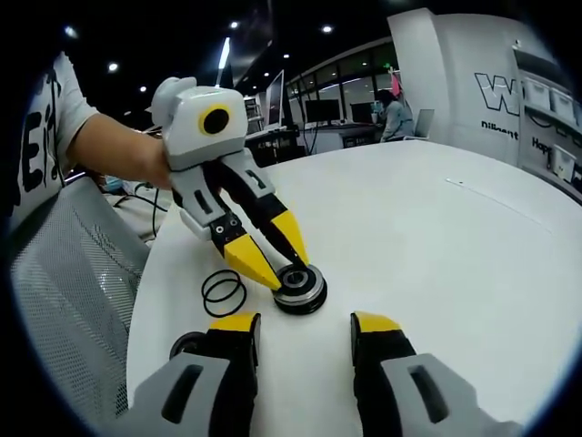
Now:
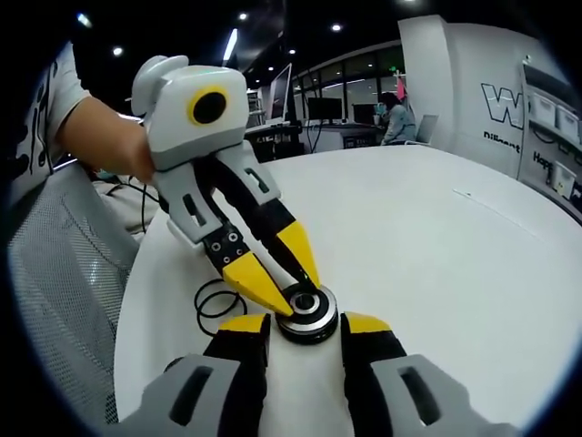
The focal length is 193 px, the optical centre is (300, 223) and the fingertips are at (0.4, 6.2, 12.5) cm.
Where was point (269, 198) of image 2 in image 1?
[265, 192]
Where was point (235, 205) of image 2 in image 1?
[238, 202]
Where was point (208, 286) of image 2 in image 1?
[214, 276]
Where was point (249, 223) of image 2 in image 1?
[250, 215]
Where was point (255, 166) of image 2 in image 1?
[254, 168]
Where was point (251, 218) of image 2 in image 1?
[251, 210]
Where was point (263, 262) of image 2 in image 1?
[258, 244]
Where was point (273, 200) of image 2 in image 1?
[269, 194]
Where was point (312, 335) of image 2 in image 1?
[301, 305]
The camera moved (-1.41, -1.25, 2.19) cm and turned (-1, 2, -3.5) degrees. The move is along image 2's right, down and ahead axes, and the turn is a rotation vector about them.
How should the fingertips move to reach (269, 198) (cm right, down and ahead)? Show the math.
In image 1: (265, 192)
Lens distortion: small
Corrected for the turn = (265, 192) rotated by (1, -2, 3.5) degrees = (260, 186)
Shift in y = 186 - 198 = -12 px
Pixels from centre = 186 - 223 = -37 px
Depth = (focal length * move down - pixels from centre * move ahead) / shift = (193 * (-1.25) - (-37) * 2.19) / (-12) = (-241.25 - (-81.03)) / (-12) = -160.22 / (-12) = 13.4 cm
Right of the camera = (x - centre x) * depth / focal length = (269 - 300) * 13.4 / 193 = -2.2 cm
Down from the camera = (y - centre y) * depth / focal length = (198 - 223) * 13.4 / 193 = -1.7 cm
From the fingertips = (right, down, depth) - fingertips = (-2.2, -1.7, 13.4) - (0.4, 6.2, 12.5) = (-2.6, -7.9, 0.9) cm
Between the fingers? no
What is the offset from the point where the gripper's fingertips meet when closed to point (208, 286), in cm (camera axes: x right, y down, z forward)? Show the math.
In image 1: (214, 276)
Lens distortion: too large to triangulate
Estimated depth: about 16.0 cm
Right of the camera: about -8.6 cm
Down from the camera: about 5.9 cm
From the fingertips = (right, down, depth) - fingertips = (-8.6, 5.9, 16.0) - (0.4, 6.2, 12.5) = (-9.0, -0.3, 3.5) cm
Between the fingers? no
